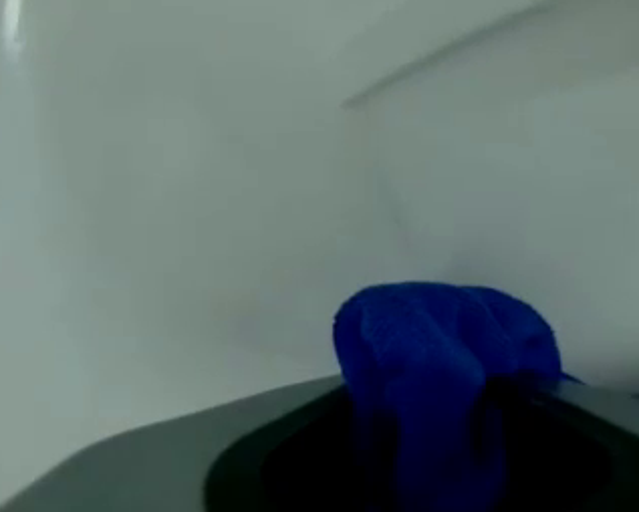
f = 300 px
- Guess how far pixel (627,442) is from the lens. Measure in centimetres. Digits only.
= 3.5
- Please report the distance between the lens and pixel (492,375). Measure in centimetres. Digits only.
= 7.9
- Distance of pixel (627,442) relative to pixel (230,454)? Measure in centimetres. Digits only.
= 7.7
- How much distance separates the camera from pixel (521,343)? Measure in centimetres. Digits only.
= 8.2
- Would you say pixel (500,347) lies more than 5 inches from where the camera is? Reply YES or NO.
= NO
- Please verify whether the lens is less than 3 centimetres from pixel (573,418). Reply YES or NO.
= NO
